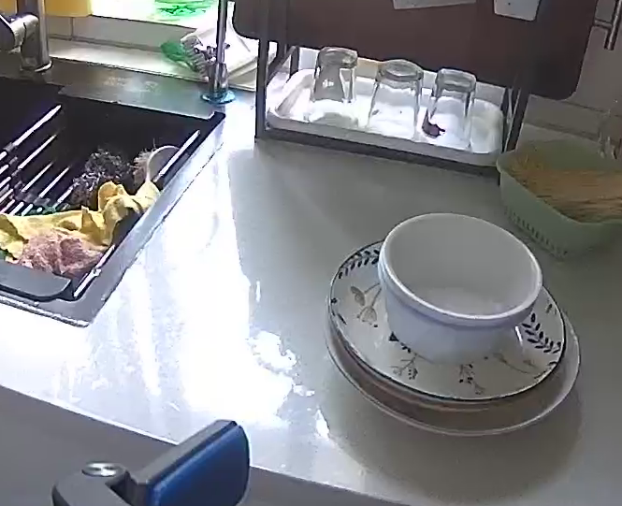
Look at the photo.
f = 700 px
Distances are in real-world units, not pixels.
How far is it from point (x=607, y=37) over to point (x=93, y=402)? Answer in a sentence.
The distance is about 0.682 m.
Which object lies further away from the lens, point (x=61, y=90) or point (x=353, y=211)? Tell me briefly.
Looks like point (x=61, y=90).
I need to know if point (x=607, y=37) is closer than 0.34 m to the camera.
No
Give me the direct distance from point (x=140, y=370) to point (x=589, y=209). Tell me briefly.
Close to 0.443 m.
What is the depth value of point (x=51, y=415)? Answer in a sentence.
The camera is 0.516 m from point (x=51, y=415).
Given 0.9 m, is point (x=140, y=370) nearer the camera than that?
Yes
depth from camera for point (x=93, y=402)
Tell me briefly.
0.513 m or so.
